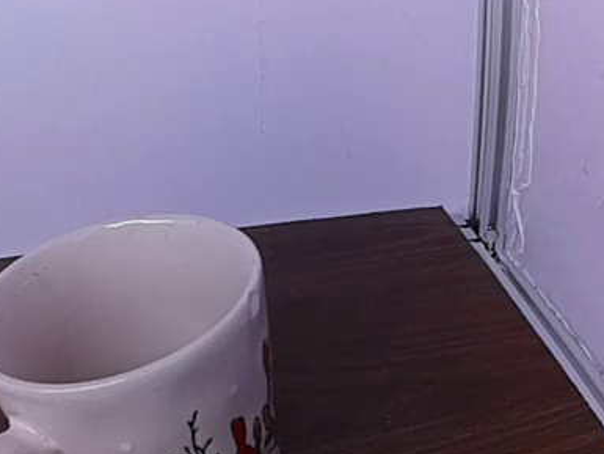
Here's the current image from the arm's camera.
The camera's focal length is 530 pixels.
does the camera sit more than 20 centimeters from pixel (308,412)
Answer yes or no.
yes
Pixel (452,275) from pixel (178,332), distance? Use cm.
25.2 centimeters
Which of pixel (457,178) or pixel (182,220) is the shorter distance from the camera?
pixel (182,220)
